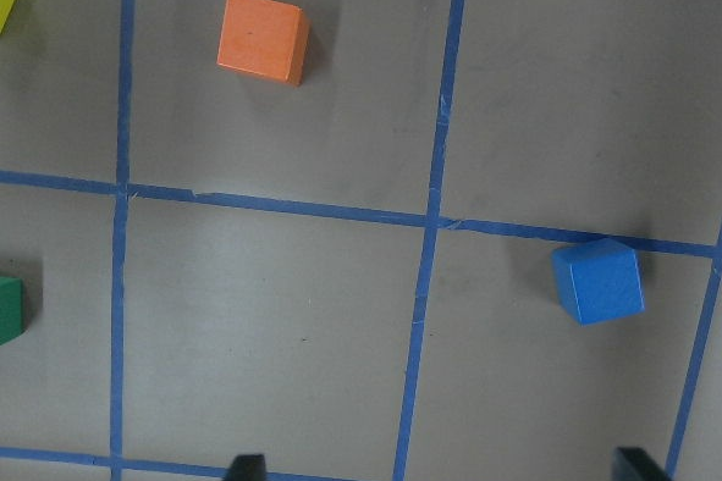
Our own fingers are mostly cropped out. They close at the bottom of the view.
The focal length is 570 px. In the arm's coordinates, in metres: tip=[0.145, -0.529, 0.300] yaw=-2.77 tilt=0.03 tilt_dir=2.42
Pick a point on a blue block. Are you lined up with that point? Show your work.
Blue block: pixel (596, 282)
Going straight down, the gripper lands at: (404, 279)
Gap right in the image ~ 0.139 m
Gap up in the image ~ 0.004 m
Image right, in the arm's axes = (cos(yaw), sin(yaw)) = (cos(-2.77), sin(-2.77)) = (-0.932, -0.363)
Image up, in the arm's axes = (-sin(yaw), cos(yaw)) = (0.363, -0.932)
Move = gap right * image right + gap up * image up = 0.139 * (-0.932, -0.363) + 0.004 * (0.363, -0.932) = (-0.128, -0.054) m
New position = tip + move = (0.145, -0.529) + (-0.128, -0.054) = (0.017, -0.583) m
Length of the move = sqrt((-0.128)**2 + (-0.054)**2) = 0.139 m
Lined up (within 0.02 m)? 0.139 >= 0.02, so no
